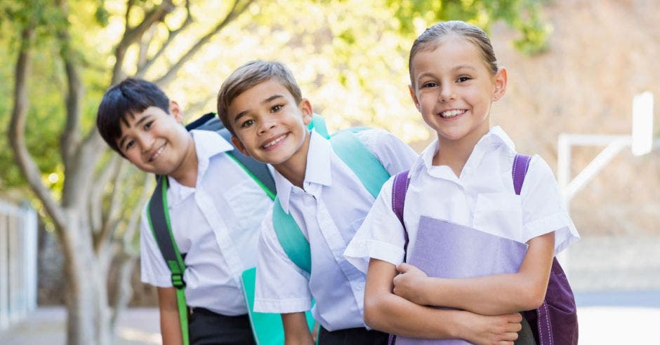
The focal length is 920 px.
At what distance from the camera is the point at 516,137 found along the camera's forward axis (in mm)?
22875

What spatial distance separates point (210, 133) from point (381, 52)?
24.0ft

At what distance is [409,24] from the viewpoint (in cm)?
791

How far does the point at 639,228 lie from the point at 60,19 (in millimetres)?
19407

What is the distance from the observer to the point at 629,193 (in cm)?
2270

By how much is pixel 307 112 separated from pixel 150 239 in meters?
0.69

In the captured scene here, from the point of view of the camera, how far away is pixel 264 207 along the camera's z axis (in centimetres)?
260

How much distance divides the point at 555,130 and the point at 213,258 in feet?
68.5

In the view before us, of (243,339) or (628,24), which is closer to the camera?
(243,339)

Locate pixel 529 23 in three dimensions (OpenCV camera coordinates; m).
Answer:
(1.87, -1.40, 8.64)

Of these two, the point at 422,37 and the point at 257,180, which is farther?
the point at 257,180

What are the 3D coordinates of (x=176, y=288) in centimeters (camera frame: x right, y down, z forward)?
(-45, 34, 269)

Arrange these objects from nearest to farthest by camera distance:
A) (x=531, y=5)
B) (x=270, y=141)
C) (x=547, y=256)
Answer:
(x=547, y=256) → (x=270, y=141) → (x=531, y=5)

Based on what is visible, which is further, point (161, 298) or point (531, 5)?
point (531, 5)

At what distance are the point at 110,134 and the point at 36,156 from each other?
1171 centimetres

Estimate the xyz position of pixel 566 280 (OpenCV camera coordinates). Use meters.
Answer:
(0.47, 0.21, 1.83)

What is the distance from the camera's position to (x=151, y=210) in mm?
2672

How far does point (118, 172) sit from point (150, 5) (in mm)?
2560

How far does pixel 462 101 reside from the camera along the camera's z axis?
5.91 ft

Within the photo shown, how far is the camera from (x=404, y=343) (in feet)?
6.01

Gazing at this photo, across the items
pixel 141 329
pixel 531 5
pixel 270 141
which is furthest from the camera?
pixel 141 329

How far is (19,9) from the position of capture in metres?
6.02

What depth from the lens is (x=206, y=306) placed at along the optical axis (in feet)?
8.75
